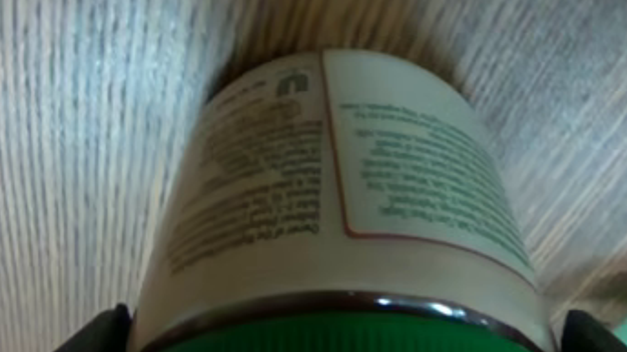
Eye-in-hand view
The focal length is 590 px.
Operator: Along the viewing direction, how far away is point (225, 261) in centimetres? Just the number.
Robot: 7.9
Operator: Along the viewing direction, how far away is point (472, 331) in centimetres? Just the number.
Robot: 7.1
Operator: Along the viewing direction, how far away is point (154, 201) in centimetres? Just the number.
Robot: 14.9
